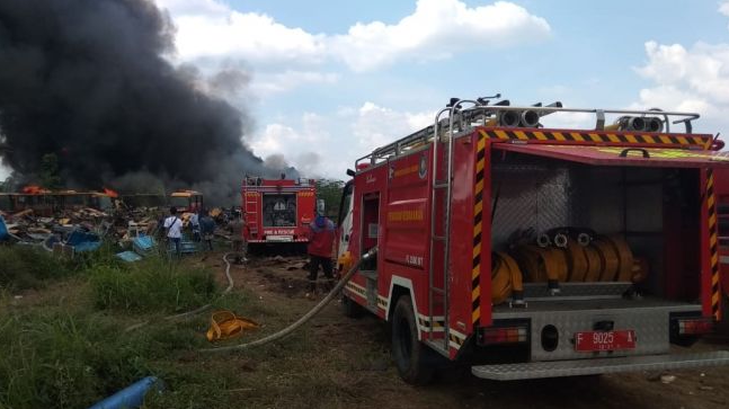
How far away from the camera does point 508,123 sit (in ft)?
16.0

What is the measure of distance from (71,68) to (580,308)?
1620 inches

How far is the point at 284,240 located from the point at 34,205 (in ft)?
57.8

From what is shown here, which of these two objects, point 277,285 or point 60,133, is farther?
point 60,133

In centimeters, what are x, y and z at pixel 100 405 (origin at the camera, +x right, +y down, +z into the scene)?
(-191, 145, 448)

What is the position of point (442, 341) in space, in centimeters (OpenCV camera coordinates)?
(64, 113, 513)

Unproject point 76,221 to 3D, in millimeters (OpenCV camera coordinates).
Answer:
(-11417, 669, 24557)

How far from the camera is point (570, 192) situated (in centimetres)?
606

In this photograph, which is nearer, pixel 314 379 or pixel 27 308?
pixel 314 379

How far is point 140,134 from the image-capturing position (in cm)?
4357

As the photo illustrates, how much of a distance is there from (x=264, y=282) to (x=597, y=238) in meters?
9.39

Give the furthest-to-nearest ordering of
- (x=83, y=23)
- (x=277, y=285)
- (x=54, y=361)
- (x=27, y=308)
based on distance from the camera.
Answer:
(x=83, y=23)
(x=277, y=285)
(x=27, y=308)
(x=54, y=361)

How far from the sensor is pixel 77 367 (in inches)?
188

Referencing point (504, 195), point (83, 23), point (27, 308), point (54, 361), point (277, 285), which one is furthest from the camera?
point (83, 23)

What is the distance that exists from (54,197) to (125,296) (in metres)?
26.0

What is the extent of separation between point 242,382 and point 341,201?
185 inches

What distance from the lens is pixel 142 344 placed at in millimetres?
5995

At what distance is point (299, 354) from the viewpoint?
692 centimetres

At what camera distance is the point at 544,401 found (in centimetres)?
533

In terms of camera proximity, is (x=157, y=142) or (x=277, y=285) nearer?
(x=277, y=285)

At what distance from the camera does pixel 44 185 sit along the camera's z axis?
35718mm

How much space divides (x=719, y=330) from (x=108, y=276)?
8177mm

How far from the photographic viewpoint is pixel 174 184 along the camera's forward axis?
4466 cm
